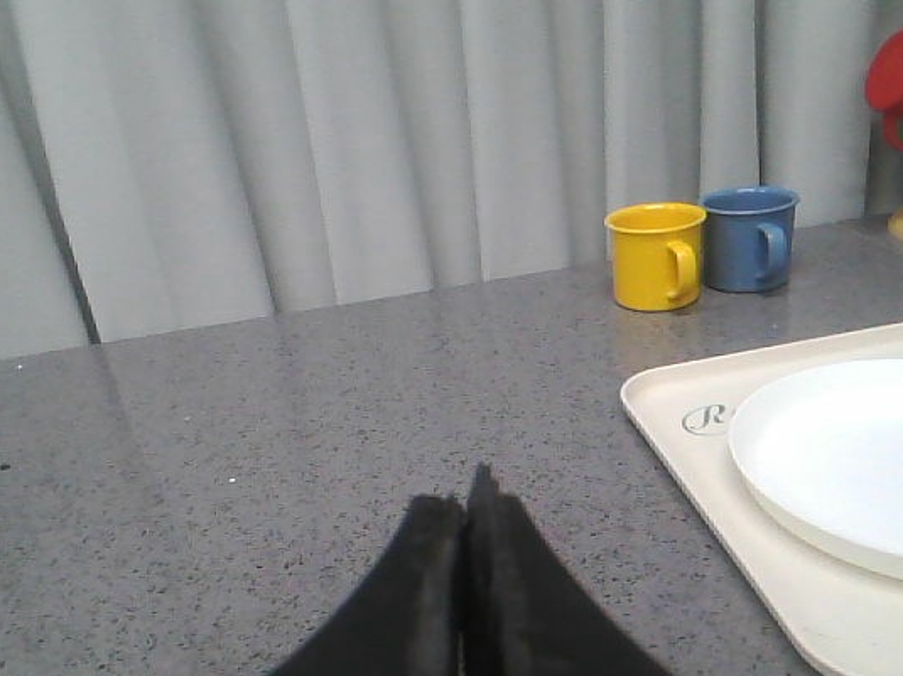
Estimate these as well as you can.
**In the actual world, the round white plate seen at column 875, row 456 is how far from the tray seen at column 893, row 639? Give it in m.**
I'd say 0.129 m.

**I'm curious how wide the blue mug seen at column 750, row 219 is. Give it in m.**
Probably around 0.062 m.

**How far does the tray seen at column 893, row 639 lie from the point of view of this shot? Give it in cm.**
31.8 cm or so.

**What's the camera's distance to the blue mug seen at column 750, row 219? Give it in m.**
0.628 m from the camera.

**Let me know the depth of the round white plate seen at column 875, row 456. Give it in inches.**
16.7 in, roughly.

